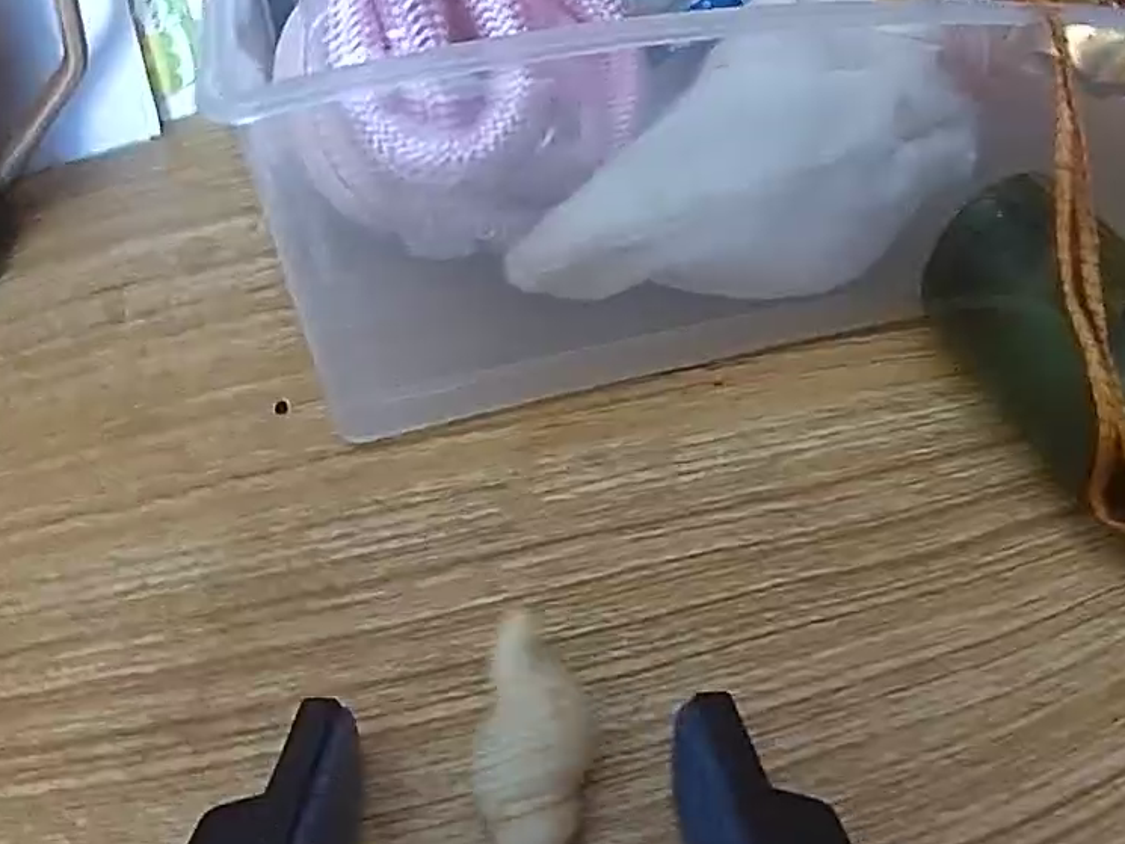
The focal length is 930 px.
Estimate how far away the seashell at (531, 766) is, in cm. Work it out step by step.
Real size ≈ 1.7 cm
Edges: (472, 756), (590, 777)
Size in pixels = √((590 - 472)² + (777 - 756)²) = 120 px
Distance from the camera = focal length · real size / size in pixels = 930 · 1.7 / 120 = 13.2 cm
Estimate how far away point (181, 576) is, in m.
0.151
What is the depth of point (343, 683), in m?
0.137
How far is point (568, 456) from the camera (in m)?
0.164
